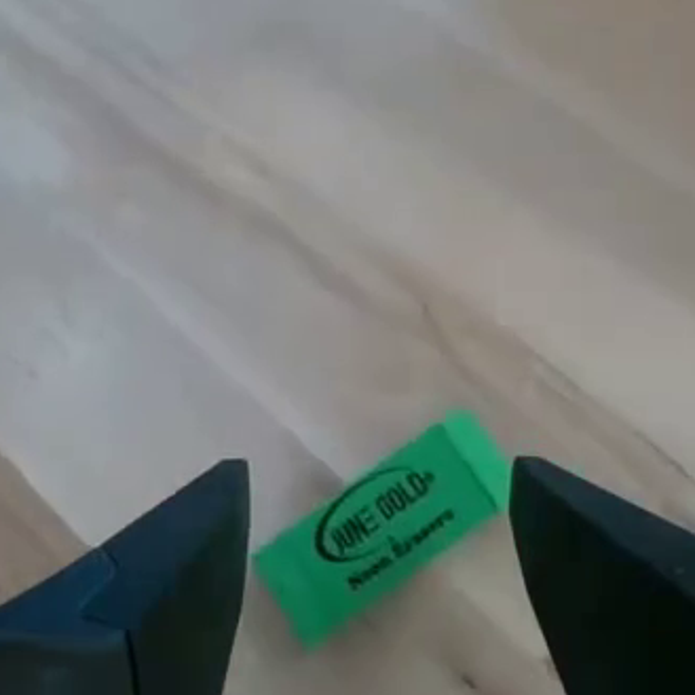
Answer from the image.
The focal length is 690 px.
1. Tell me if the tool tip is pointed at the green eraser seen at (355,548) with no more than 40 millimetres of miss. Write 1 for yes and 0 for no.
1
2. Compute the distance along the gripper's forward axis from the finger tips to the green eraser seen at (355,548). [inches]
About 0.4 inches along the axis.
